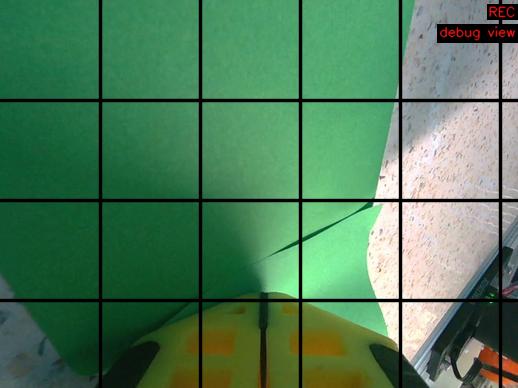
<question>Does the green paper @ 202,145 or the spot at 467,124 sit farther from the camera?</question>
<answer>the spot at 467,124</answer>
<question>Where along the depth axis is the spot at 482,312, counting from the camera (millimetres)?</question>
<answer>about 352 mm</answer>
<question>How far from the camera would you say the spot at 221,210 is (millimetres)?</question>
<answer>about 71 mm</answer>
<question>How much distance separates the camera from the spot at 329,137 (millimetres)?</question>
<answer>about 87 mm</answer>
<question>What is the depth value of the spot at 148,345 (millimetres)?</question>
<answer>about 62 mm</answer>
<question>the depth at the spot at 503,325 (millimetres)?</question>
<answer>about 339 mm</answer>
